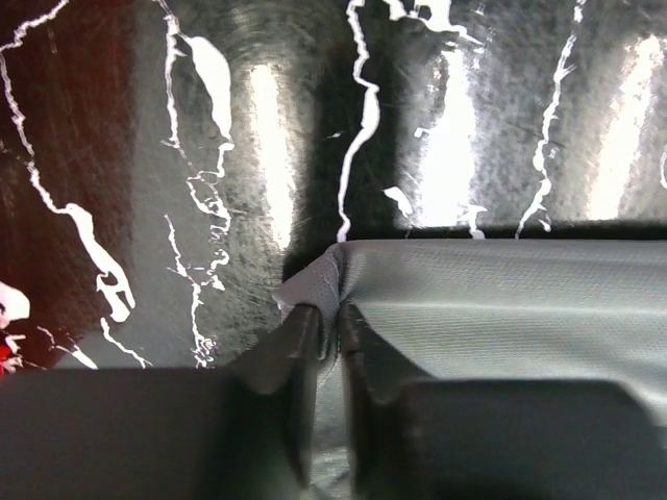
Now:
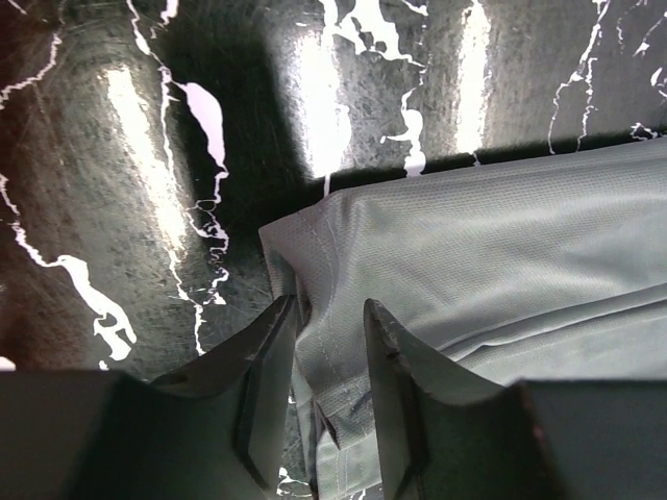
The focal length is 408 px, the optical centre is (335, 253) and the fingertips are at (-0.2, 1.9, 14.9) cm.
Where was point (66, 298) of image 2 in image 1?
[72, 247]
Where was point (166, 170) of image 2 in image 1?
[169, 132]
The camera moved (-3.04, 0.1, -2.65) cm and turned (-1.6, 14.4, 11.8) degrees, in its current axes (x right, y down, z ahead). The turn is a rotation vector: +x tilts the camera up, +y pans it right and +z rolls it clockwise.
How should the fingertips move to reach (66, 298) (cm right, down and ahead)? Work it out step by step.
Same point in image 1: (72, 247)
Lens distortion: small
Without the rotation = (72, 247) rotated by (1.6, -14.4, -11.8) degrees = (-100, 312)
Parallax in x = -100 - 66 = -166 px
Pixels from centre = -100 - 335 = -435 px
Depth = (focal length × move right - pixels from centre × move ahead) / parallax = (408 × (-3.04) - (-435) × (-2.65)) / (-166) = (-1240.32 - 1152.75) / (-166) = -2393.07 / (-166) = 14.4 cm
Right of the camera = (x - centre x) × depth / focal length = (66 - 335) × 14.4 / 408 = -9.5 cm
Down from the camera = (y - centre y) × depth / focal length = (298 - 253) × 14.4 / 408 = 1.6 cm
From the fingertips = (right, down, depth) - fingertips = (-9.5, 1.6, 14.4) - (-0.2, 1.9, 14.9) = (-9.3, -0.3, -0.5) cm
If I closed now, would that point be between the fingertips? no
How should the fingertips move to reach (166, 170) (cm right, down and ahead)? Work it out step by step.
Same point in image 1: (169, 132)
Lens distortion: small
Without the rotation = (169, 132) rotated by (1.6, -14.4, -11.8) degrees = (3, 153)
Parallax in x = 3 - 166 = -163 px
Pixels from centre = 3 - 335 = -332 px
Depth = (focal length × move right - pixels from centre × move ahead) / parallax = (408 × (-3.04) - (-332) × (-2.65)) / (-163) = (-1240.32 - 879.8) / (-163) = -2120.12 / (-163) = 13.0 cm
Right of the camera = (x - centre x) × depth / focal length = (166 - 335) × 13.0 / 408 = -5.4 cm
Down from the camera = (y - centre y) × depth / focal length = (170 - 253) × 13.0 / 408 = -2.6 cm
From the fingertips = (right, down, depth) - fingertips = (-5.4, -2.6, 13.0) - (-0.2, 1.9, 14.9) = (-5.2, -4.5, -1.9) cm
If I closed now, would that point be between the fingertips? no
